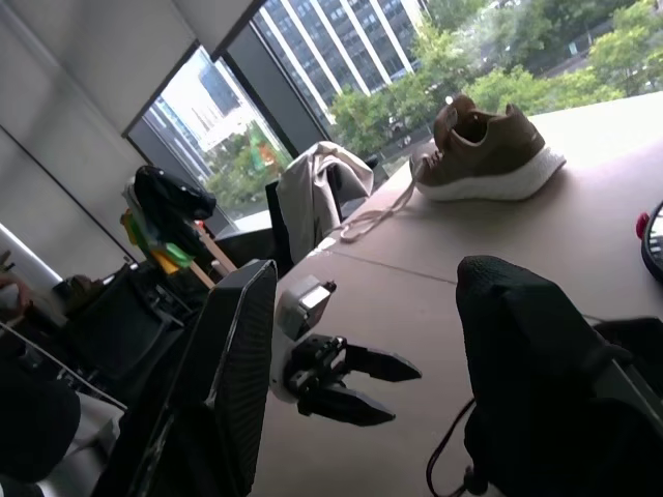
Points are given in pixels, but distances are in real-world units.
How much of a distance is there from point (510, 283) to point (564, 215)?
445 millimetres

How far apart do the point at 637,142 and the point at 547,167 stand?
11.0 cm

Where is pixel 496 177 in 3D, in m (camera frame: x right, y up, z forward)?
(0.210, 0.090, 0.513)

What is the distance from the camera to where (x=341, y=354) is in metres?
0.39

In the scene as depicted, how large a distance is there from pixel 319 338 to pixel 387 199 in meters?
0.48

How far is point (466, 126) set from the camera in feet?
1.83

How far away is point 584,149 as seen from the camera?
20.57 inches

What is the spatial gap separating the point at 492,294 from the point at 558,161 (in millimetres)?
474

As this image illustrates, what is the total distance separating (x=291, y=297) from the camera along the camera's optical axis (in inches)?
12.92

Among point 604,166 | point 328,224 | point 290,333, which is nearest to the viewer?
point 290,333

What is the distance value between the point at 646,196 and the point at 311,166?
742 millimetres

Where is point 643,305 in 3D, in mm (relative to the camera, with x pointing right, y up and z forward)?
(241, -43, 313)

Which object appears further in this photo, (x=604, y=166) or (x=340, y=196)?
(x=340, y=196)

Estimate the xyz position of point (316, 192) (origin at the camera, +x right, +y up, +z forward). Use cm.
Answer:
(-2.9, 13.9, 99.9)

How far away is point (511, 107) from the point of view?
496 mm

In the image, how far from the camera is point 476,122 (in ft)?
1.82

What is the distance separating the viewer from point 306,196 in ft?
3.39

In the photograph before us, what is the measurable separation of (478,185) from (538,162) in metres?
0.08

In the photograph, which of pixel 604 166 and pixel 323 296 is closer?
pixel 323 296

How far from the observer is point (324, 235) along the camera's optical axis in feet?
3.30

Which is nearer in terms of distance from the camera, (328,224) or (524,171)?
(524,171)

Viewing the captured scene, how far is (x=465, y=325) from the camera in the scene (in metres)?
0.09

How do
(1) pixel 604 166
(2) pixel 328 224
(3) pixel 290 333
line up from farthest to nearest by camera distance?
1. (2) pixel 328 224
2. (1) pixel 604 166
3. (3) pixel 290 333
